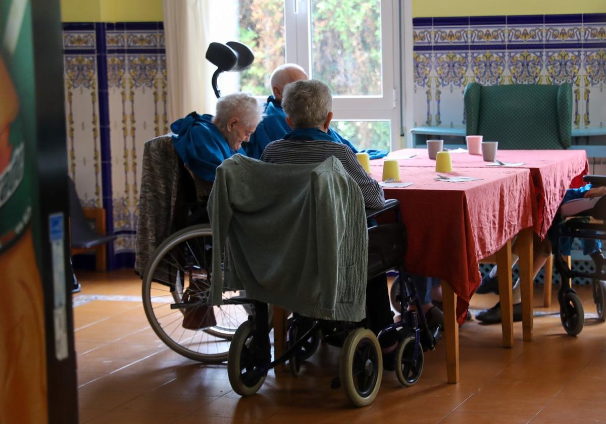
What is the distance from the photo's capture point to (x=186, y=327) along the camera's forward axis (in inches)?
248

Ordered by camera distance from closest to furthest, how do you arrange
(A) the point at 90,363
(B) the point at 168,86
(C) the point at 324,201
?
1. (C) the point at 324,201
2. (A) the point at 90,363
3. (B) the point at 168,86

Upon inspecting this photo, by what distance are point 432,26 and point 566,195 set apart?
2.67 m

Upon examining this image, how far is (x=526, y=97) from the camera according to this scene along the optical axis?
28.4 feet

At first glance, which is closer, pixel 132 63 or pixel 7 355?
pixel 7 355

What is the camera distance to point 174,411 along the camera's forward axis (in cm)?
511

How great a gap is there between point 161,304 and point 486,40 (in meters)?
2.73

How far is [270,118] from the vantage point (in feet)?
22.0

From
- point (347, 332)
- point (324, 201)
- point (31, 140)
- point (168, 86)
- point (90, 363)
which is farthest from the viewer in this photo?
point (168, 86)

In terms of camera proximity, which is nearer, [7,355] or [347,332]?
[7,355]

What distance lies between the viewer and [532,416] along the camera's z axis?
4.79 meters

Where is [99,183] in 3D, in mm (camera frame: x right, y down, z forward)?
(-1403, -197, 10281)

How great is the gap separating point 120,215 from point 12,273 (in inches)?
347

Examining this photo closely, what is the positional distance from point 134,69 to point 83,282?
5.04 ft

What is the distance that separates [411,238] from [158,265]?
3.91ft

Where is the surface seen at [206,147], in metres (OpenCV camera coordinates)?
(-0.38, -0.25, 5.81)

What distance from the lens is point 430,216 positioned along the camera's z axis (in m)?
5.22

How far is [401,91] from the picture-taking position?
970 cm

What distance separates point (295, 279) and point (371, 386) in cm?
56

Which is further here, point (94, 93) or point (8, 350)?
point (94, 93)

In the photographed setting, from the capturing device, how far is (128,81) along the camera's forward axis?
10.1m

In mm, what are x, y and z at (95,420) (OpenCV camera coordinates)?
(-693, 696, 4968)

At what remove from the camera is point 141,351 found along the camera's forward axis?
21.5ft
